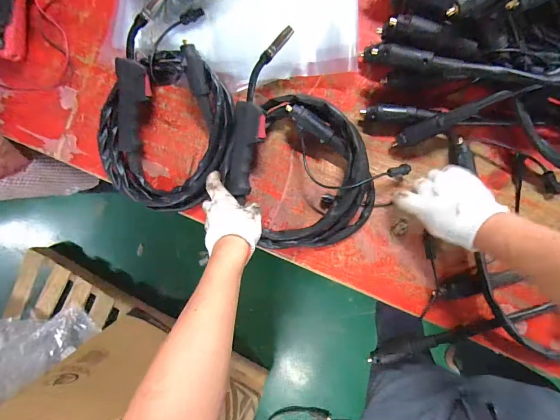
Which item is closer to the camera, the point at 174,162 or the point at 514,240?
the point at 514,240

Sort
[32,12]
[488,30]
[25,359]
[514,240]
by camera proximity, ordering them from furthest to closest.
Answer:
[25,359] > [32,12] > [488,30] > [514,240]

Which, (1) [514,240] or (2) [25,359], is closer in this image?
(1) [514,240]

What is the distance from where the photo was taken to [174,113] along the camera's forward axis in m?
0.63

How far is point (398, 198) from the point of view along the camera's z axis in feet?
1.68

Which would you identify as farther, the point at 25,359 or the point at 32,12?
the point at 25,359

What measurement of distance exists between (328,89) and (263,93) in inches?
4.61

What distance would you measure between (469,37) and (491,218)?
10.50 inches

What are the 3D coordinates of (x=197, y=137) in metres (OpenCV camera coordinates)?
(-0.150, -0.135, 0.617)

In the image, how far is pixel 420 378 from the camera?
22.29 inches

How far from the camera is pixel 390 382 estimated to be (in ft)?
1.86

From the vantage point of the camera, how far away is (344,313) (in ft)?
4.23

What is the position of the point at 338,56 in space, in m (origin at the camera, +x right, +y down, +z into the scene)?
(0.100, -0.255, 0.532)

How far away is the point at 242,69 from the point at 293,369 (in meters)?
1.23

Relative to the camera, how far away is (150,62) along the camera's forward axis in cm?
58.1

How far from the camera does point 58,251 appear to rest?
5.146ft

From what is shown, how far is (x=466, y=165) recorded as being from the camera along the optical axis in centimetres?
48.8

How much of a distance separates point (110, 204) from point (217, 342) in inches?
55.38

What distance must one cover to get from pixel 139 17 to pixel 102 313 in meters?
1.31

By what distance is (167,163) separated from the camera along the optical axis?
0.63 meters

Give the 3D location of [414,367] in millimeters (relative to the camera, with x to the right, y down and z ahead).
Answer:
(257, 299, 593)

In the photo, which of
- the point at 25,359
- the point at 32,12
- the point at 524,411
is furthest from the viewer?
the point at 25,359

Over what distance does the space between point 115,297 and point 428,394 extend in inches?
53.06
